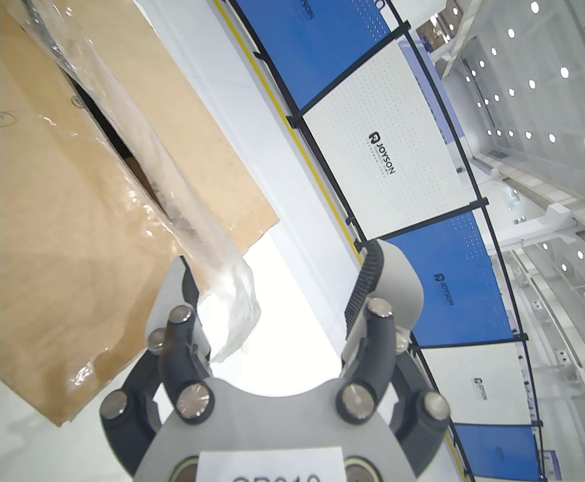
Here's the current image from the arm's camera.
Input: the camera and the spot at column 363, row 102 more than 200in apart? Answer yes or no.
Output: No
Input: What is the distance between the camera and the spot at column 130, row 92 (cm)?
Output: 16.3cm
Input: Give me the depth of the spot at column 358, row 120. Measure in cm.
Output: 200.2cm
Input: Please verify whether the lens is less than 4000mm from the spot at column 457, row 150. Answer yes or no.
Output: Yes
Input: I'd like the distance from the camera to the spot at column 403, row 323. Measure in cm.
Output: 8.1cm
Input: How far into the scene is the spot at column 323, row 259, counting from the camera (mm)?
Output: 1802mm
